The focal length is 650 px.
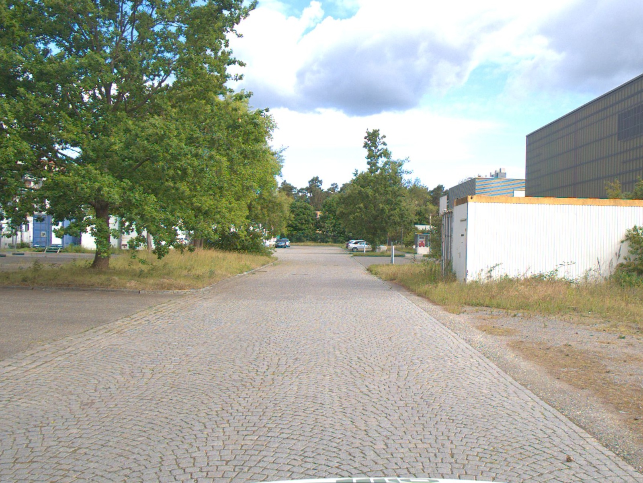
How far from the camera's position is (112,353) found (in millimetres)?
8955

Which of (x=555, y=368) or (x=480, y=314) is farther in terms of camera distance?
(x=480, y=314)

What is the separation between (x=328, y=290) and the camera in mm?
20290

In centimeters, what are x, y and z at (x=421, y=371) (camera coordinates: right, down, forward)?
(121, 150, 782)

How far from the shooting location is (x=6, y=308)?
46.0 ft

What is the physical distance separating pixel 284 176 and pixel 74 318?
35.3 metres

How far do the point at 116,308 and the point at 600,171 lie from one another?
3453cm

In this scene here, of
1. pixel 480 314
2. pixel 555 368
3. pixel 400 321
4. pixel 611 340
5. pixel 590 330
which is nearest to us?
pixel 555 368

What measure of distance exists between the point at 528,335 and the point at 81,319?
8.14m

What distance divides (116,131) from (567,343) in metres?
13.4

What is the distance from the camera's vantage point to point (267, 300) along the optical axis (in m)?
16.9

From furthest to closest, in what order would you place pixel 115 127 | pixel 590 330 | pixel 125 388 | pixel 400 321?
pixel 115 127 → pixel 400 321 → pixel 590 330 → pixel 125 388

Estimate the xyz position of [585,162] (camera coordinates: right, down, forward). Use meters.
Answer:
(17.70, -5.03, 42.63)

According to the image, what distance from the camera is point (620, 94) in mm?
37591

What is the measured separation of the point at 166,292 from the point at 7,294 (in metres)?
4.03

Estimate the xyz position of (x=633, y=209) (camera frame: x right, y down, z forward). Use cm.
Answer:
(935, -92, 1901)

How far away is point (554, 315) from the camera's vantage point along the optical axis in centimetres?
1332

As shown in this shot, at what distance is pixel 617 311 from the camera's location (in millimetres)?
14053

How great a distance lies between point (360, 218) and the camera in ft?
252

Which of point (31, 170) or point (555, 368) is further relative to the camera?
point (31, 170)

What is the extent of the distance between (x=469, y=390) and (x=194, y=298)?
12.6 metres

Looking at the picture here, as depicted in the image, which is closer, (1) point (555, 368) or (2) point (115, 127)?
(1) point (555, 368)

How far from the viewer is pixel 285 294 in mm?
18925
